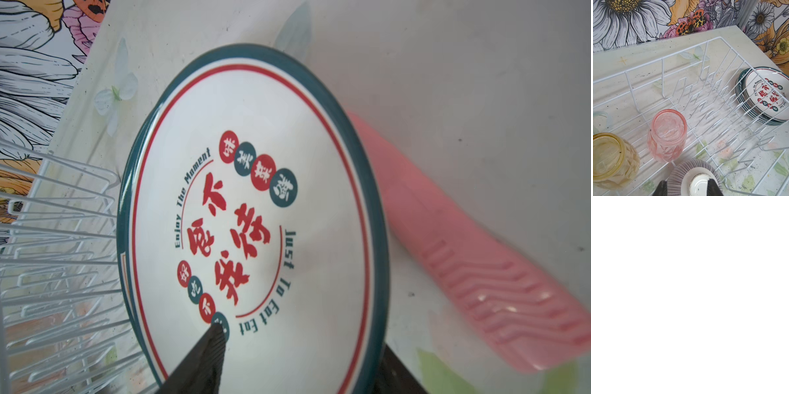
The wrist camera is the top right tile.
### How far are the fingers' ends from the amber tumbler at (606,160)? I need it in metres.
I estimate 0.143 m.

